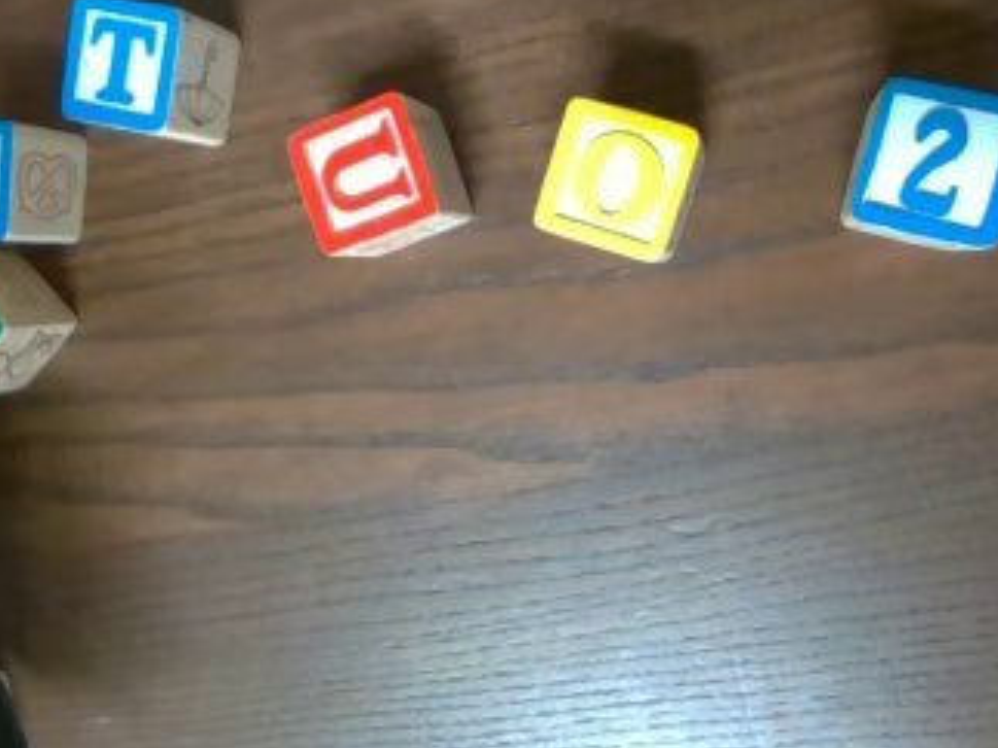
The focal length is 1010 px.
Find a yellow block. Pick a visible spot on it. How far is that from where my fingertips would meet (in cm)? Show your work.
Where the fingertips would meet: at (494, 737), depth ≈ 9.5 cm
Yellow block: at (625, 156), depth ≈ 21.6 cm
Forward = object depth - fingertip depth = 21.6 - 9.5 = 12.1 cm
Right of the fingertips ≈ 2.8 cm
Down from the fingertips ≈ -8.1 cm
Total distance = √(forward² + right² + down²) = √(12.1² + 2.8² + (-8.1)²) = 14.8 cm
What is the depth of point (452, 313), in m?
0.260
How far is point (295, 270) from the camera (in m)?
0.269
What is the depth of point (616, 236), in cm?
21.9
